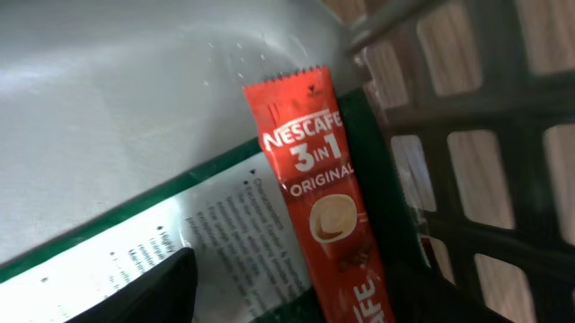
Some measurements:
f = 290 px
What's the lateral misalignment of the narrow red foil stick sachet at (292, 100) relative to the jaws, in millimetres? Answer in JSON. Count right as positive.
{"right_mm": 2}
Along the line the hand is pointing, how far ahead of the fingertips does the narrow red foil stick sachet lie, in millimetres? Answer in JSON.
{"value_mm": 26}
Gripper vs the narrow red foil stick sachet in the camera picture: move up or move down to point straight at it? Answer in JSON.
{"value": "up"}
